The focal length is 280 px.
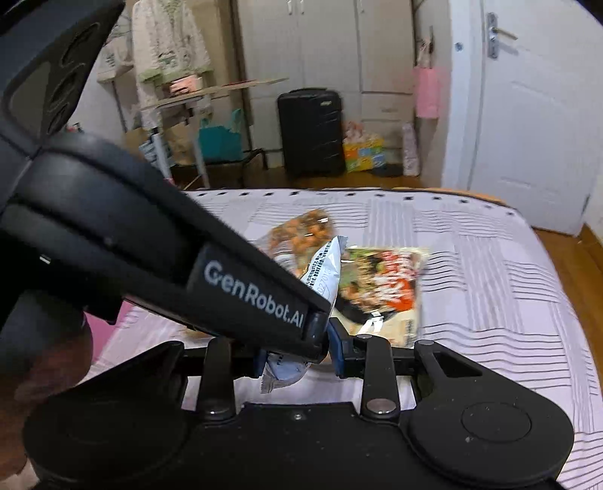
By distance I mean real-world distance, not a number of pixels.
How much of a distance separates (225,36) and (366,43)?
2.947ft

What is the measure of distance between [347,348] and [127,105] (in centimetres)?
225.1

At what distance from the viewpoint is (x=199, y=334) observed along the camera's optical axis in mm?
282

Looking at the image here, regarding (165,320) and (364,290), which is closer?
(364,290)

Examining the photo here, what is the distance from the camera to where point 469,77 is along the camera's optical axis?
2.672 ft

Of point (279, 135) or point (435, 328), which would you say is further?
point (279, 135)

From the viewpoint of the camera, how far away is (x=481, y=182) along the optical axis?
1093mm

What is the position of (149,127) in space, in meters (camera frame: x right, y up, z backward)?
(-0.837, 0.766, -1.300)

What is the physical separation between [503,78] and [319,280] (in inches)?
51.89

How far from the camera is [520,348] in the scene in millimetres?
217

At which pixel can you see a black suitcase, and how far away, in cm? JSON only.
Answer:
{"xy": [311, 132], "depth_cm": 148.3}

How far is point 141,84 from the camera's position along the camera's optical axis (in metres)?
1.13

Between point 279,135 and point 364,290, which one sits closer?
point 364,290

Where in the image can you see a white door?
(528, 112)

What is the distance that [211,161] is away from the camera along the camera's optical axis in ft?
4.99

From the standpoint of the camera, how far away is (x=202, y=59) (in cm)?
135.5

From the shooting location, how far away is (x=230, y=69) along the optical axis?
1.50 meters

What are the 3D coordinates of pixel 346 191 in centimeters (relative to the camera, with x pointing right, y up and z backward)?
(9.7, 14.1, -54.1)

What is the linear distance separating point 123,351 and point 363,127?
1782 mm
